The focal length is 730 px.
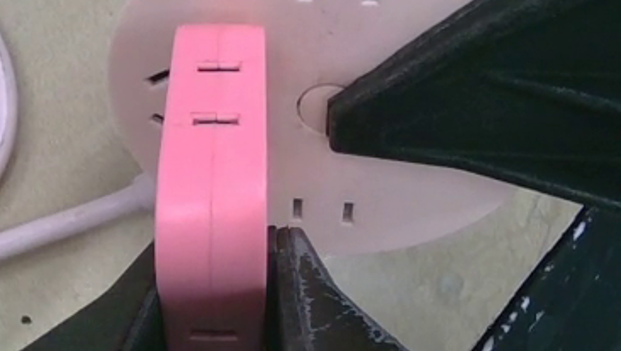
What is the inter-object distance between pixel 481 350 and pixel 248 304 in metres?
0.186

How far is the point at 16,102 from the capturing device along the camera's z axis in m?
0.205

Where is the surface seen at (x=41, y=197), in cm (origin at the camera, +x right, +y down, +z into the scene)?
(-7.8, 0.6, 20.8)

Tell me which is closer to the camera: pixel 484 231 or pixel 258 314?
pixel 258 314

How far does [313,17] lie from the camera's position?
0.141 meters

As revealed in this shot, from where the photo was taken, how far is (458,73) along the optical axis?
0.140 m

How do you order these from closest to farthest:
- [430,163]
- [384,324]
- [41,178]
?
1. [430,163]
2. [41,178]
3. [384,324]

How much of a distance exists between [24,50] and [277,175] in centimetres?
9.3

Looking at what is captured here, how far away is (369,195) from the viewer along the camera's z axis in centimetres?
17.6

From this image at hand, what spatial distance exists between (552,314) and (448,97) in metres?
0.180

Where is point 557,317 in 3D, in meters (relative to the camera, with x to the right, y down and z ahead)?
(0.096, 0.055, 0.296)

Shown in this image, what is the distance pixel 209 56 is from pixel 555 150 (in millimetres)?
74

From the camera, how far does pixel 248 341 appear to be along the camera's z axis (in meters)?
0.117

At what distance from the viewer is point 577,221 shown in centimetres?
31.2

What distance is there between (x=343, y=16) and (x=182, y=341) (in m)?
0.068

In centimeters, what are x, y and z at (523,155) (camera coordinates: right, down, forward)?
(4.3, -0.4, 15.2)

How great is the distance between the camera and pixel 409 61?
141 mm

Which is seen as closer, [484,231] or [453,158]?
[453,158]

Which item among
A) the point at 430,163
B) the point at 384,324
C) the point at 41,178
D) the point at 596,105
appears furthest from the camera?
the point at 384,324

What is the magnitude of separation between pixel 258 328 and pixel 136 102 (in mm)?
67

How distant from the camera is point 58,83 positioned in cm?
21.4

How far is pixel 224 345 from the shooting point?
117 mm

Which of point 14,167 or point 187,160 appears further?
point 14,167
